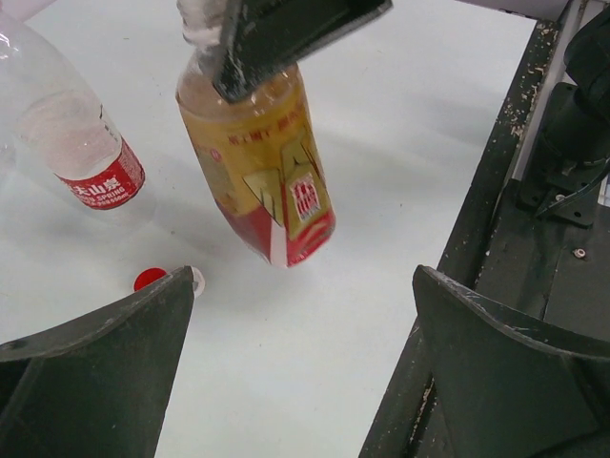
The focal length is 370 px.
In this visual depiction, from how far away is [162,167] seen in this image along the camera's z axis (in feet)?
1.382

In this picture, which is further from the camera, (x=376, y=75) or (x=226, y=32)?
(x=376, y=75)

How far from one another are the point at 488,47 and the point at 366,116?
0.719ft

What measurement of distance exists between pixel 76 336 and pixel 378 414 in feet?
0.865

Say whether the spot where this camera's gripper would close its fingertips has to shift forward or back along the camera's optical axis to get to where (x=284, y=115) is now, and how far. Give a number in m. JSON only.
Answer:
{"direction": "forward", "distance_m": 0.029}

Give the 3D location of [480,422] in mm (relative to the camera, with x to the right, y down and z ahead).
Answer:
(43, 48, 93)

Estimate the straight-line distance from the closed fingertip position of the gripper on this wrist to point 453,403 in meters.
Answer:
0.068

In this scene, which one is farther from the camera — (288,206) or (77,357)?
(288,206)

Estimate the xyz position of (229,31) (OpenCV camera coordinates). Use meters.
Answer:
(-0.032, -0.082, 0.151)

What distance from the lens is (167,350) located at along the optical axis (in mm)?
121

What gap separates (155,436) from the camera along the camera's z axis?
11.3 centimetres

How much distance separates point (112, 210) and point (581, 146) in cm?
46.1

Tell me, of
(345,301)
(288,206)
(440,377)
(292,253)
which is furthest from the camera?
(345,301)

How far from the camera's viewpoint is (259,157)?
0.189m

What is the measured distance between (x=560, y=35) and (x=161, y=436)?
682mm

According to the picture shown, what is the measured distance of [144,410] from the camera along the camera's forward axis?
104 millimetres

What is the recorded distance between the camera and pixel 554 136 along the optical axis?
1.270 feet

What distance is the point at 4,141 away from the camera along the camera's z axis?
0.449m

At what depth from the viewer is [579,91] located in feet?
1.155

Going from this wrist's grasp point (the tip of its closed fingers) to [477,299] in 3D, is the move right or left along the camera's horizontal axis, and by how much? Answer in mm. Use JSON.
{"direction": "right", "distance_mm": 51}

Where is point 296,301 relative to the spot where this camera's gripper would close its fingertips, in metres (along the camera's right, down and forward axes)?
(-0.009, 0.046, 0.189)

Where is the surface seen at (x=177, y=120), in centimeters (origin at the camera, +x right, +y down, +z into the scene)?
(-16.1, -13.7, 45.7)

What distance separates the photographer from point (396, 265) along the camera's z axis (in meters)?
0.352

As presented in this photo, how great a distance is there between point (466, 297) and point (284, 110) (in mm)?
118

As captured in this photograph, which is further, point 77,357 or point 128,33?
point 128,33

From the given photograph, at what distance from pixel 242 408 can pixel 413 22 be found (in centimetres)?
55.1

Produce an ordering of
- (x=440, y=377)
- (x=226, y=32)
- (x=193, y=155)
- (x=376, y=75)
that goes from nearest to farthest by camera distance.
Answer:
1. (x=440, y=377)
2. (x=226, y=32)
3. (x=193, y=155)
4. (x=376, y=75)
